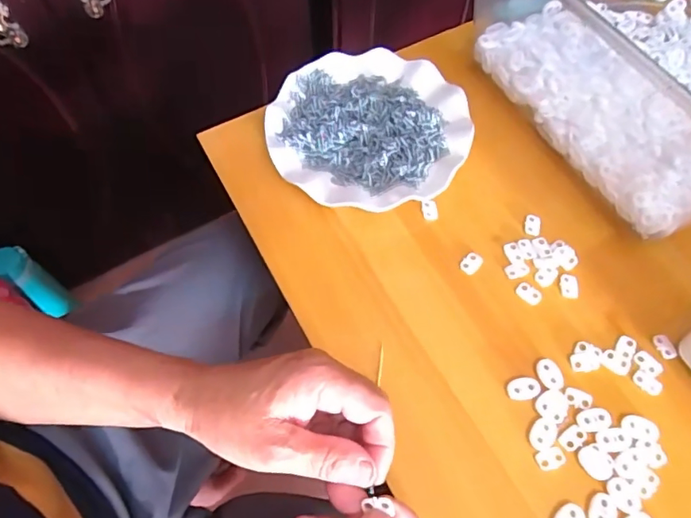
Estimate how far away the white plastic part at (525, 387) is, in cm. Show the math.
Opposite edges: (506, 389), (541, 389)
Real size ≈ 2.6 cm
Apparent size = 541 - 506 = 35 px
Focal length ≈ 510 px
Depth = focal length × real size / apparent size = 510 × 2.6 / 35 = 37.9 cm
